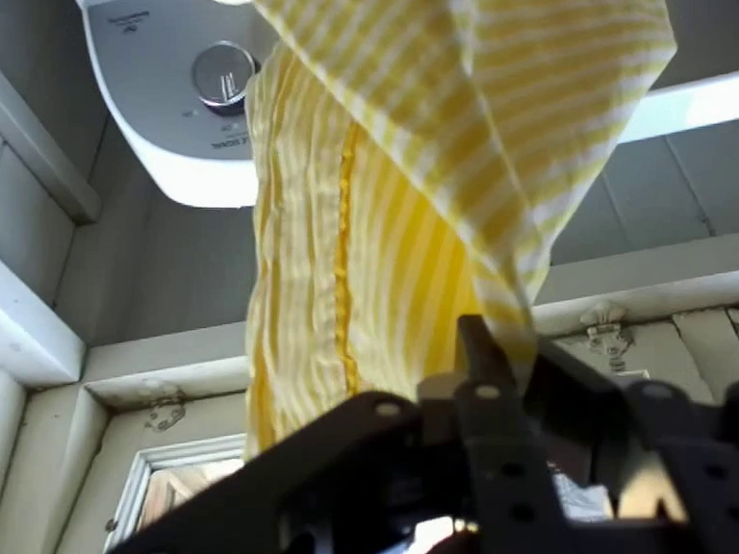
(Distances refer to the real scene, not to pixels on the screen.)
point-to-point distance pixel <66, 111>–pixel <497, 512>	92 cm.
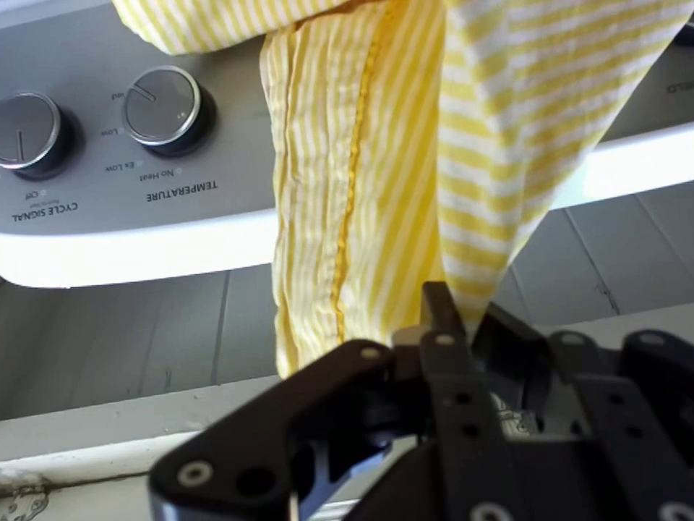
point-to-point distance pixel <608, 51>–the towel at <488, 181>	6 cm.
